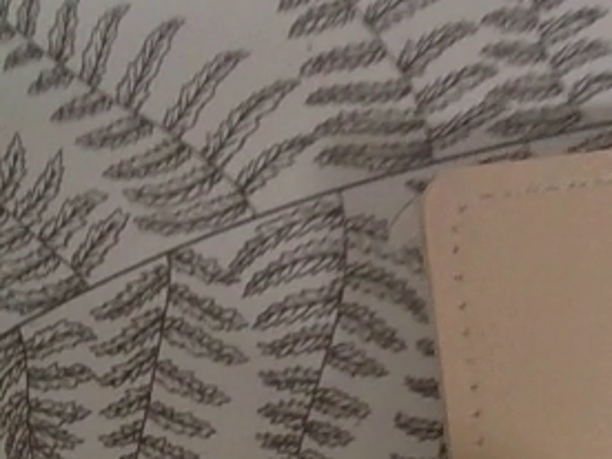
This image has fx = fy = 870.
Find the distance between the point at column 9, row 262 and the camera. (Unit: centimetres) No need to be exact. Answer in JSON.
Answer: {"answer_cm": 12}
Find the distance between the point at column 56, row 251 and the camera. (Unit: centimetres) No need to be exact. Answer in JSON.
Answer: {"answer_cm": 12}
Find the distance between the point at column 344, row 391 and the camera. (Unit: centimetres) No need to be exact. Answer in JSON.
Answer: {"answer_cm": 11}
Find the distance between the point at column 566, row 327 and the camera. (Unit: centimetres) No need to be exact. Answer in JSON.
Answer: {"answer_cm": 10}
